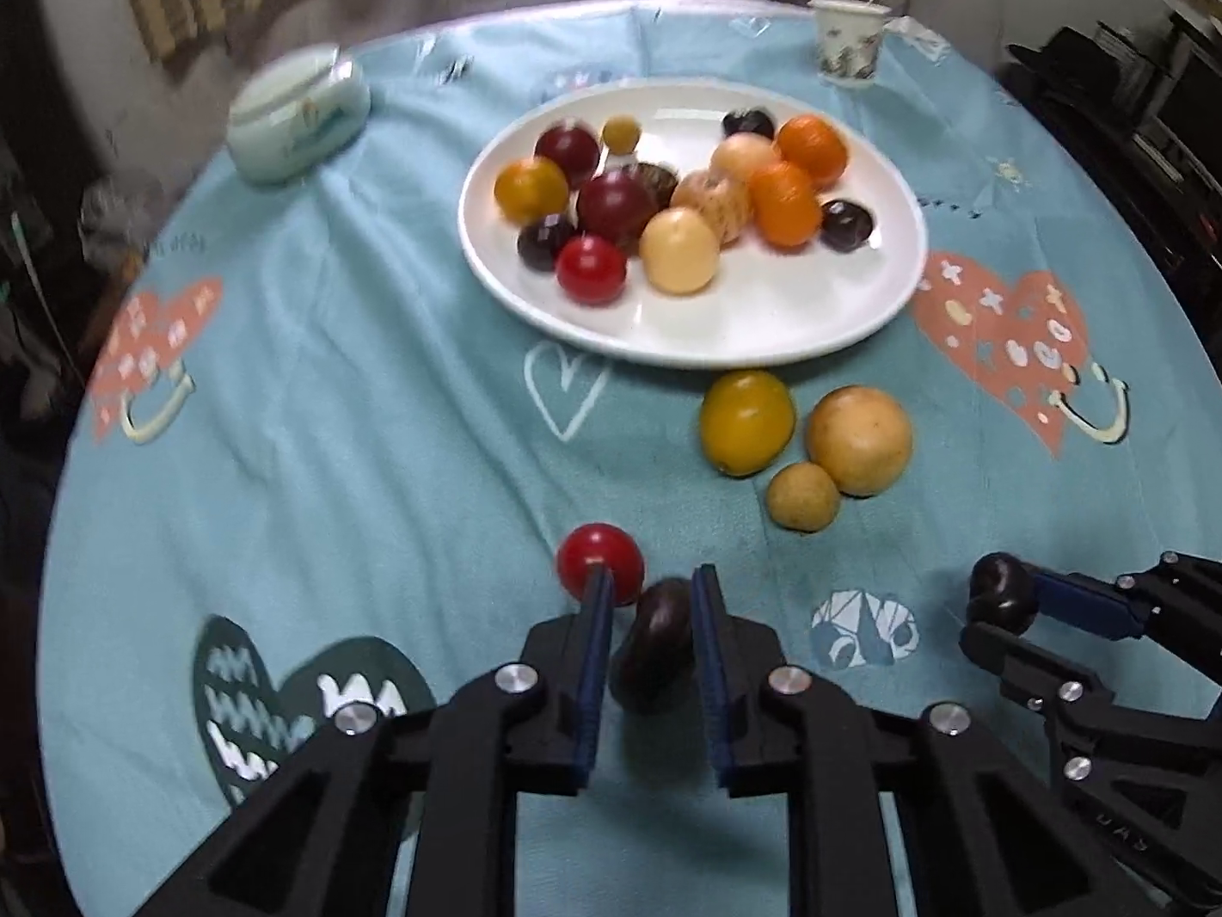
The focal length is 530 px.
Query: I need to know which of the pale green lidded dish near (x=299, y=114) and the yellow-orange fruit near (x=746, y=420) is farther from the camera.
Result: The pale green lidded dish.
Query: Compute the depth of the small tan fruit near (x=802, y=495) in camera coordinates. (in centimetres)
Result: Its depth is about 19.2 centimetres.
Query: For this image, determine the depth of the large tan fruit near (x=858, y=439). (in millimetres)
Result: 195 millimetres.
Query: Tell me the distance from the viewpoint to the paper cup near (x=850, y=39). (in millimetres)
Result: 335 millimetres, roughly.
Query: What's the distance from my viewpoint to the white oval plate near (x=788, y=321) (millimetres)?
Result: Depth: 245 millimetres.
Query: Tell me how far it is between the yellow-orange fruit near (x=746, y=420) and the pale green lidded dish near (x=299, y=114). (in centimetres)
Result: 40.1 centimetres or so.
